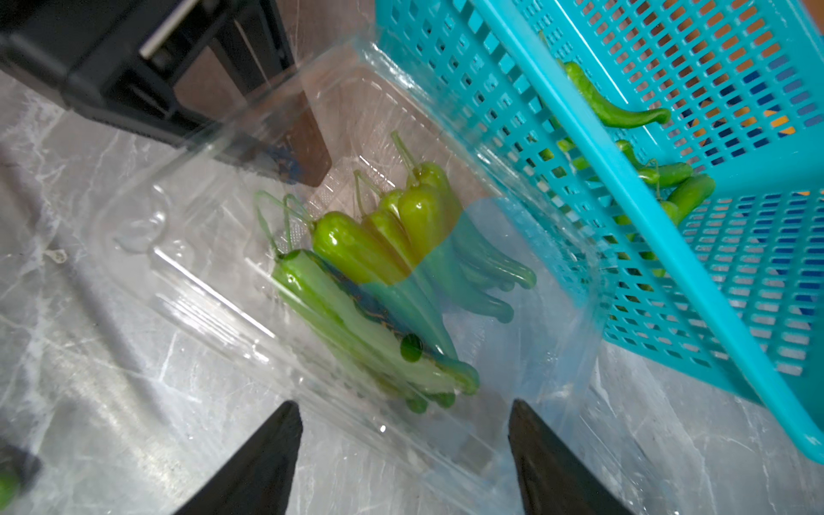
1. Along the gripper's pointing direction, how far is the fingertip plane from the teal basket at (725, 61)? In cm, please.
21.3
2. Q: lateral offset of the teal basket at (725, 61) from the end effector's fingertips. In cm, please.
right 25.9
